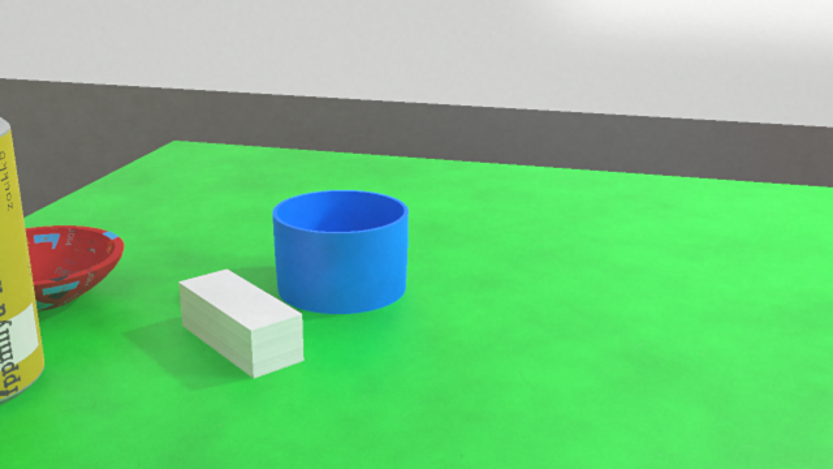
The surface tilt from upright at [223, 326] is 0 degrees.
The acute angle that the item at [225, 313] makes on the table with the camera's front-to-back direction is 40 degrees.
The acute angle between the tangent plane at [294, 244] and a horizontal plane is 90 degrees.
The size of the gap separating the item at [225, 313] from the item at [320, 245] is 29 millimeters.
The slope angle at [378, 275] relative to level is 88 degrees.
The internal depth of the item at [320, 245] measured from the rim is 40 millimeters.
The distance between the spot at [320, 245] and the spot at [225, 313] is 68 millimeters.
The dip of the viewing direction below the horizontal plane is 20 degrees.
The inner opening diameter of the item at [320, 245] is 71 millimeters.
